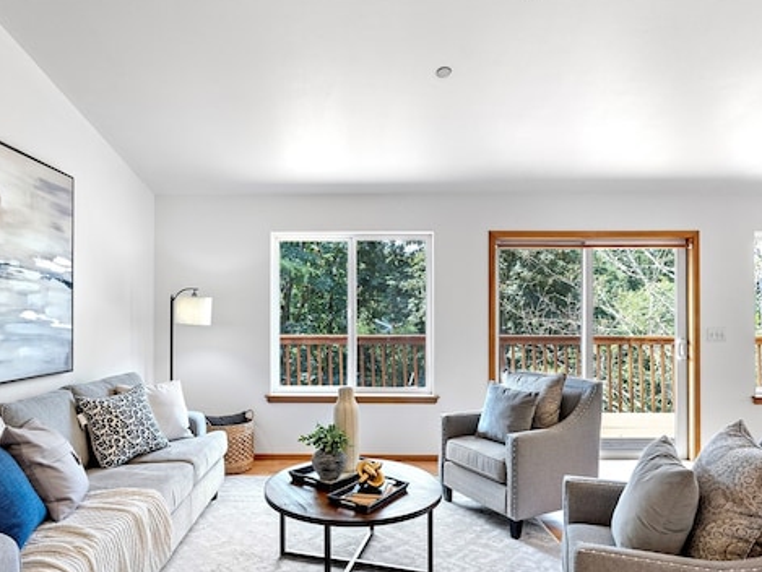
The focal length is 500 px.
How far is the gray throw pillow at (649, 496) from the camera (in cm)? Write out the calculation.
Edge pixels: (669, 439), (619, 547)
Physical size ≈ 34.9 cm
Apparent size = √((669 - 619)² + (547 - 439)²) = 119 px
Distance from the camera = focal length · physical size / apparent size = 500 · 34.9 / 119 = 146.6 cm
